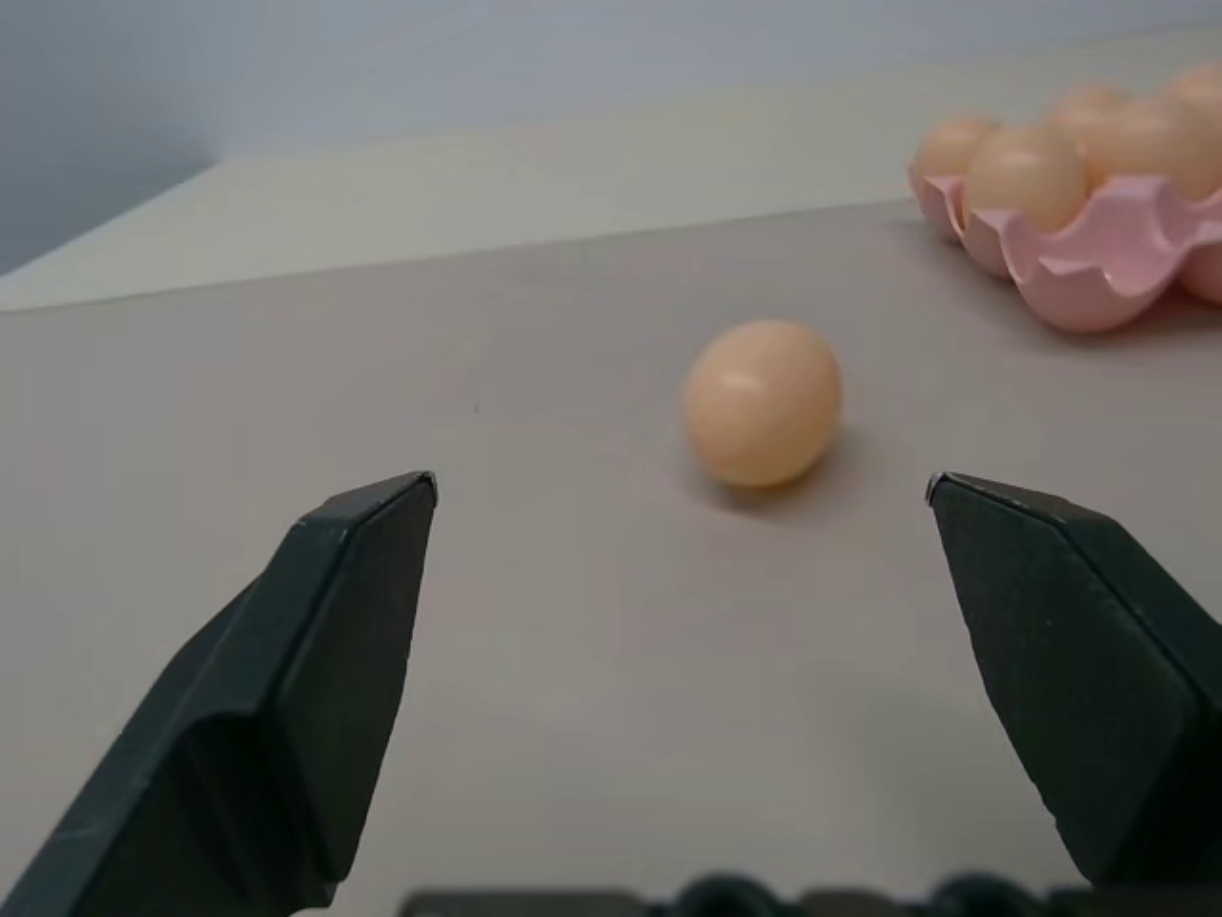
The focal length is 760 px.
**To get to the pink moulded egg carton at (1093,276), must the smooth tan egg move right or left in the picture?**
right

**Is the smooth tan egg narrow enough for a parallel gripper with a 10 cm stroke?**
yes

